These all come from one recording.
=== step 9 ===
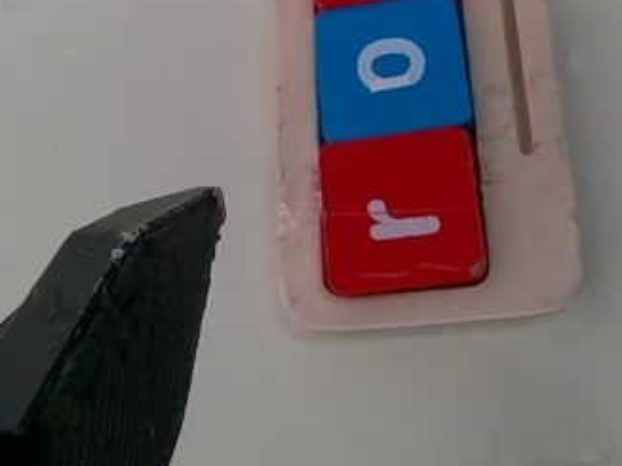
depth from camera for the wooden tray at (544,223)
About 14.5 cm.
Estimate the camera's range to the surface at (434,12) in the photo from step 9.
15.4 cm, roughly.
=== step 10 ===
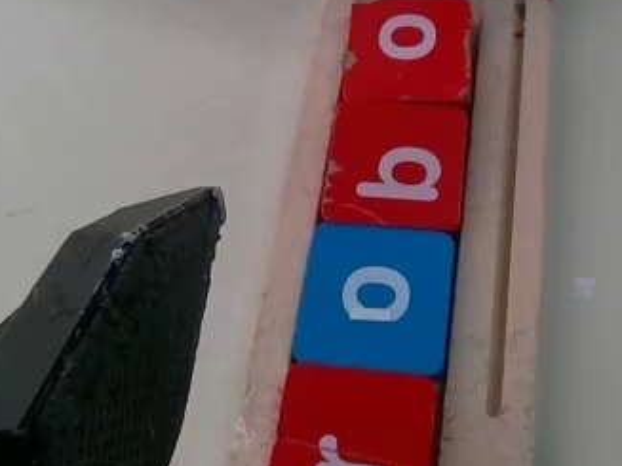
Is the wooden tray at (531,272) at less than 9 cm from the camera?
no
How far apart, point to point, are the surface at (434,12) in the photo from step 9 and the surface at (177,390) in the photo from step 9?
Somewhere around 9.9 cm.
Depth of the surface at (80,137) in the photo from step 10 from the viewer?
Looks like 19.6 cm.
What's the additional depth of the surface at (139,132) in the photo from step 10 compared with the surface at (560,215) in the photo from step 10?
2.8 cm behind.
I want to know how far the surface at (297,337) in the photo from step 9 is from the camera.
15.4 cm from the camera.
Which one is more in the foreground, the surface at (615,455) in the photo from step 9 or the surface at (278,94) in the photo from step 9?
The surface at (615,455) in the photo from step 9, it seems.
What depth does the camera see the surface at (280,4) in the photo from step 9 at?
16.7 cm.
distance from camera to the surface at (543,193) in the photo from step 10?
Approximately 16.6 cm.
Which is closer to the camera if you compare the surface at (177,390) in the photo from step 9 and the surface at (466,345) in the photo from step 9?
The surface at (177,390) in the photo from step 9 is closer to the camera.
